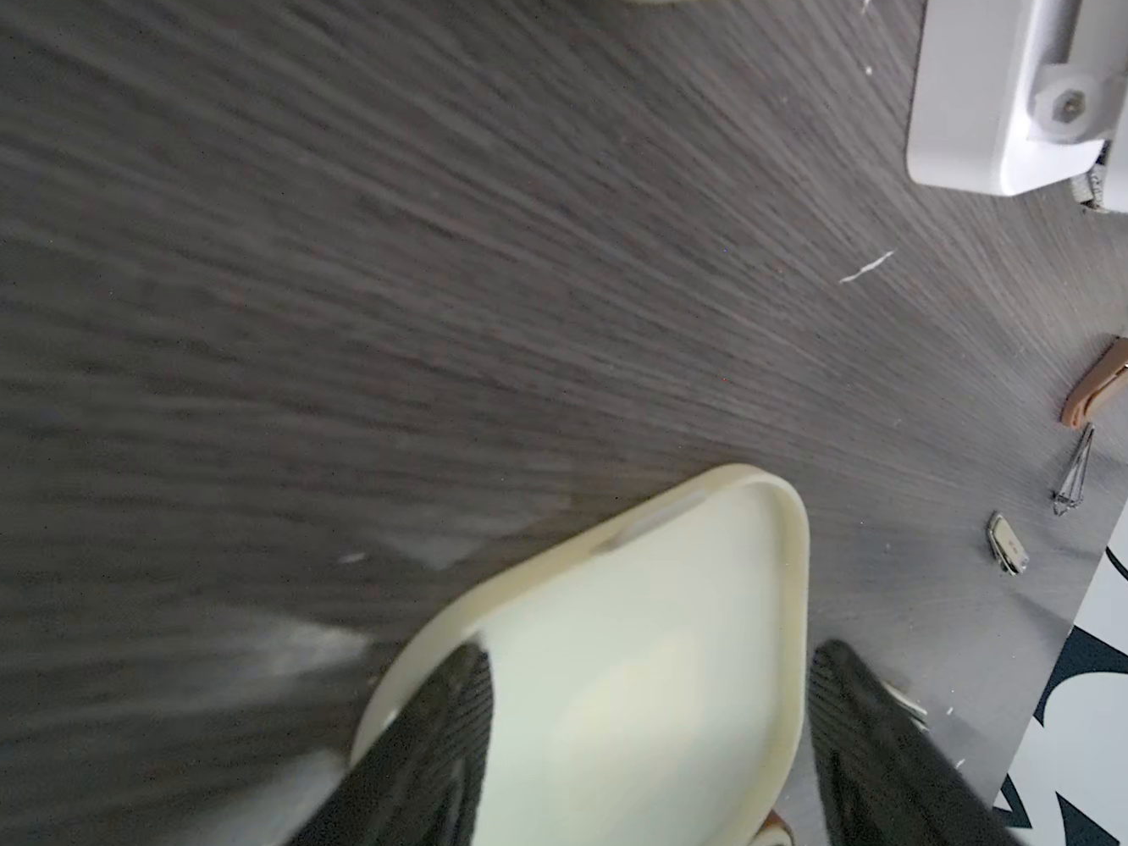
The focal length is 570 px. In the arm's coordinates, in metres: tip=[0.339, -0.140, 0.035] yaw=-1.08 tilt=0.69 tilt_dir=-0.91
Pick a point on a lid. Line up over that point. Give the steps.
Lid: at (637, 633)
Where the gripper would land: (581, 617)
Gap right in the image ~ 0.013 m
Gap up in the image ~ -0.012 m
Image right, in the arm's axes = (cos(yaw), sin(yaw)) = (cos(-1.08), sin(-1.08)) = (0.471, -0.882)
Image up, in the arm's axes = (-sin(yaw), cos(yaw)) = (0.882, 0.471)
Move = gap right * image right + gap up * image up = 0.013 * (0.471, -0.882) + (-0.012) * (0.882, 0.471) = (-0.004, -0.017) m
Target = tip + move = (0.339, -0.140) + (-0.004, -0.017) = (0.335, -0.157) m
Length of the move = sqrt((-0.004)**2 + (-0.017)**2) = 0.017 m
Already lined up (within 0.02 m)? 0.017 < 0.02, so yes
